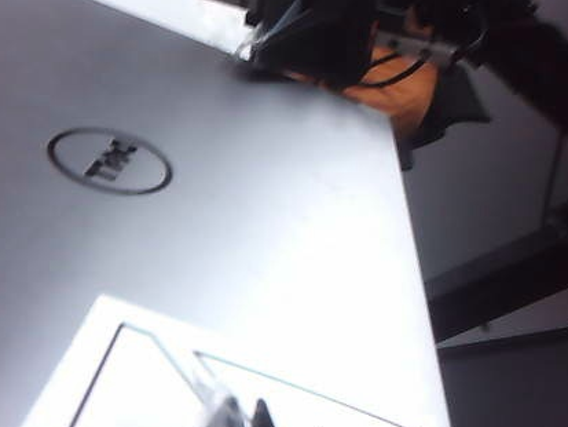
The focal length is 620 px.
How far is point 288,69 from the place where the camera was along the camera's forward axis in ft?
1.098

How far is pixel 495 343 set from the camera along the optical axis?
10.417 ft

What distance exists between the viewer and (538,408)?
9.542 ft

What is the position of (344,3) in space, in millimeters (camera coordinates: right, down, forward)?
(34, -119, 347)

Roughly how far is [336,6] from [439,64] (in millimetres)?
71

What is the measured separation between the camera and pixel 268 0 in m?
0.364

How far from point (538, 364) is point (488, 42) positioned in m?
2.975

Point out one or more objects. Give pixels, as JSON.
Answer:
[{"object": "white sticker", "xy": [168, 393]}]

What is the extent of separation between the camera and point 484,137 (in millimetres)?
2622

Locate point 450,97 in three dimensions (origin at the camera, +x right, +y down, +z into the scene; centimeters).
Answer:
(36.8, -25.7, 135.6)

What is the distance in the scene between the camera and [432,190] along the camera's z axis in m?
2.777

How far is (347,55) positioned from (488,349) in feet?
10.067

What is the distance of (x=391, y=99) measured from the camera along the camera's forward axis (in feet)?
3.763

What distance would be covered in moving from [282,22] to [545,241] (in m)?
0.342

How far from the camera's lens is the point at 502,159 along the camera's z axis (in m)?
2.692
